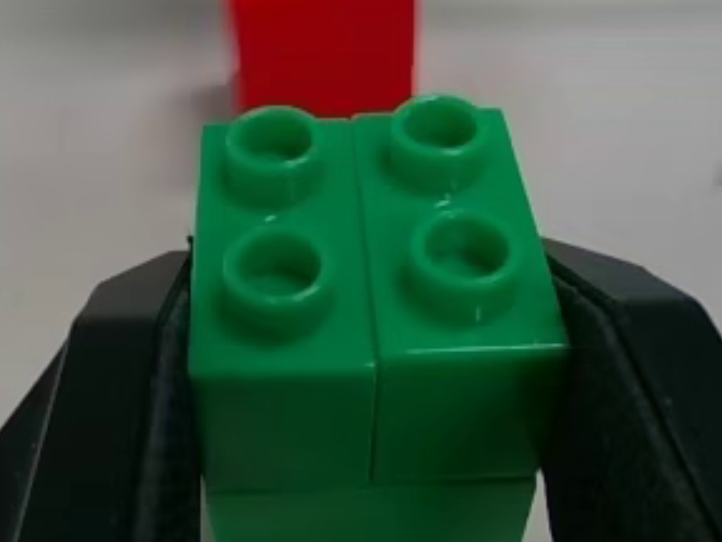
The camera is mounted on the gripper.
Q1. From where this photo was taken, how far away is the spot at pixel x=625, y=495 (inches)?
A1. Approx. 2.8 inches.

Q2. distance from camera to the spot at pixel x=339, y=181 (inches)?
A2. Approx. 3.7 inches.

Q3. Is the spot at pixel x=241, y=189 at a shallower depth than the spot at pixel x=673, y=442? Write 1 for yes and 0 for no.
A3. 0

